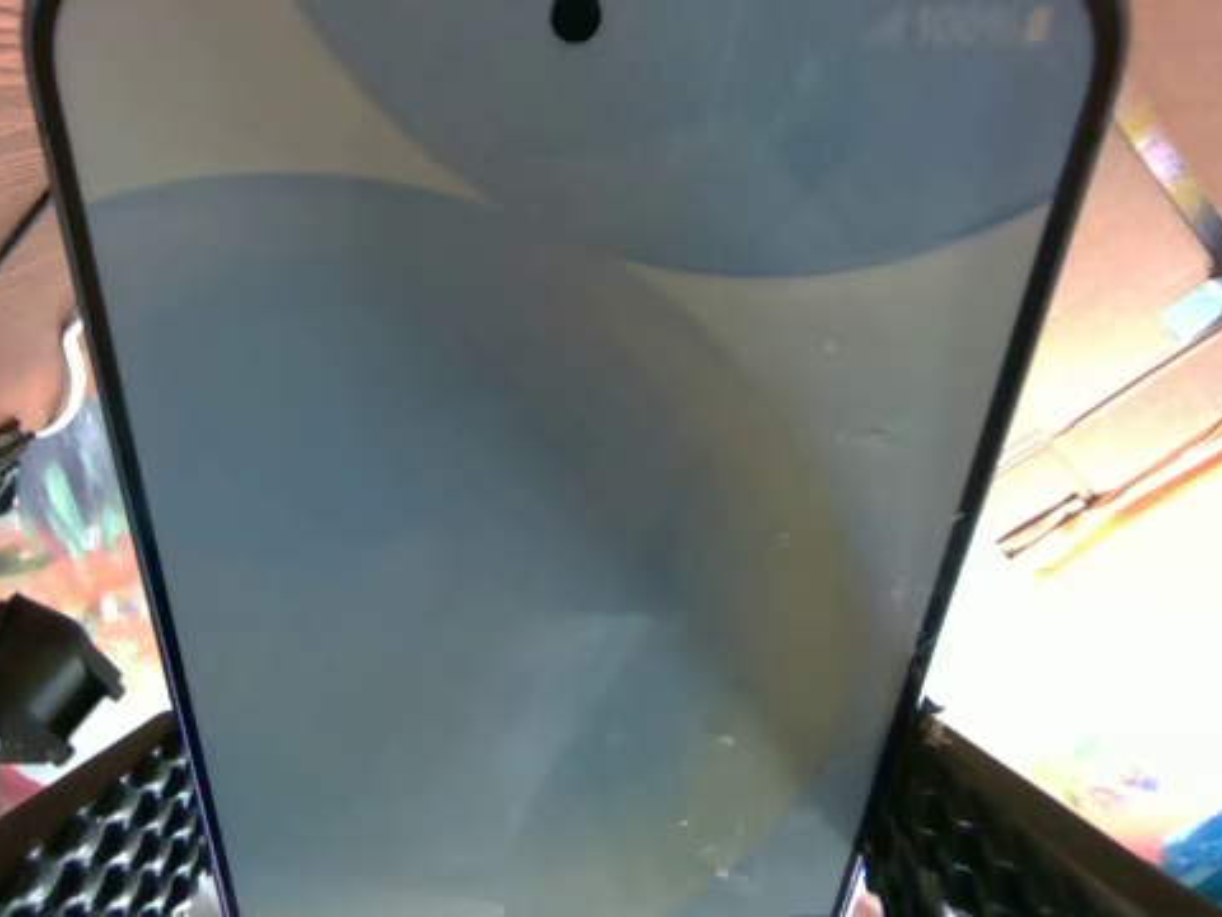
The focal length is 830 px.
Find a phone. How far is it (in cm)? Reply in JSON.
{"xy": [563, 276], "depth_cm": 6.2}
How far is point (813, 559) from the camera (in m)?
0.072
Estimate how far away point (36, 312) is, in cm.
46.6
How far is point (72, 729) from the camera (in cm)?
48.4
